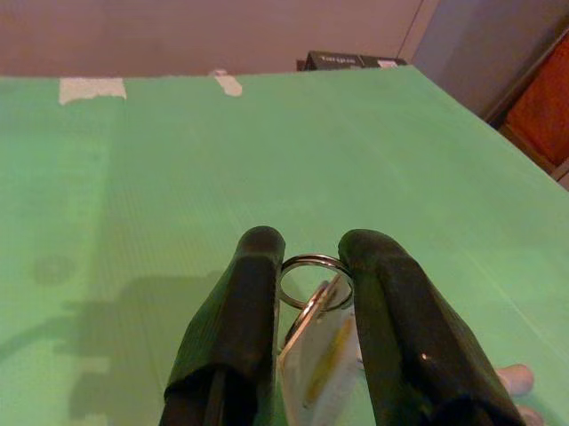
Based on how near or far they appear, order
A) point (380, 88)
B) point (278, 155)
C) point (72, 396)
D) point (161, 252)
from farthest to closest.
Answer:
1. point (380, 88)
2. point (278, 155)
3. point (161, 252)
4. point (72, 396)

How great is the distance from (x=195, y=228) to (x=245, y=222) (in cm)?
2.9

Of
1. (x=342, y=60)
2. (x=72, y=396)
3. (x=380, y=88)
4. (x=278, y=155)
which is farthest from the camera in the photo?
(x=342, y=60)

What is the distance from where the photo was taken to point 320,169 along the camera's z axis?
0.835ft

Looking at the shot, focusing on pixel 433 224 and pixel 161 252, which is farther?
pixel 433 224

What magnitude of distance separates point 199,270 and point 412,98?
279mm

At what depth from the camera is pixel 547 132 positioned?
0.834 metres

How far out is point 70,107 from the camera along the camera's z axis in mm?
241

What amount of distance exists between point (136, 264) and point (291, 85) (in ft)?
0.700

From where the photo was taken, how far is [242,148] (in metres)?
0.251

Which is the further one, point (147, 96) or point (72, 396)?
point (147, 96)

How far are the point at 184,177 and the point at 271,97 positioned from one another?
0.120 metres

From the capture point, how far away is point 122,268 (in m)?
0.175

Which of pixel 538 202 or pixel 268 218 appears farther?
pixel 538 202

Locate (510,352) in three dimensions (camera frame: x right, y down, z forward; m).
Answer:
(0.118, 0.073, 0.192)

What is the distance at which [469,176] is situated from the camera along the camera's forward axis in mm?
289

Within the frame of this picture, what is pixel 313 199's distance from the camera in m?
0.233

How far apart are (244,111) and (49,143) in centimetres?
13.2

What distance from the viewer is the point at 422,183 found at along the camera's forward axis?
0.886 feet

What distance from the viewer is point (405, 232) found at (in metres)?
0.233

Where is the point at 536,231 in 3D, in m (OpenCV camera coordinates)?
(0.180, 0.011, 0.262)

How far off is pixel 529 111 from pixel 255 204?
91.0 cm

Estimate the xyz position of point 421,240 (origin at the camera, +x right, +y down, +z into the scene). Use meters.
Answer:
(0.085, 0.016, 0.231)
